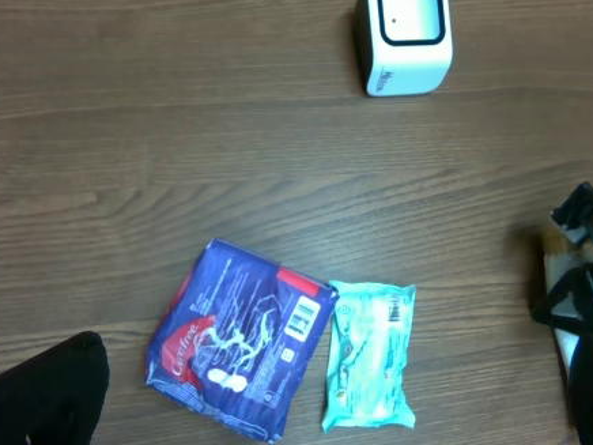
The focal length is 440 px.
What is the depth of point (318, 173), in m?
0.461
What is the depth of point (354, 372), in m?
0.386
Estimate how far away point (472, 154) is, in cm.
50.2
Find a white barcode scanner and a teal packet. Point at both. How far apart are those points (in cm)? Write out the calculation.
White barcode scanner: at (403, 4), depth ~ 44.9 cm
Teal packet: at (373, 316), depth ~ 40.1 cm
Gap across the image ~ 30.7 cm
Depth gap = 44.9 - 40.1 = 4.8 cm
Distance = sqrt(gap across the image**2 + depth gap**2) = sqrt(30.7**2 + 4.8**2) = 31.1 cm
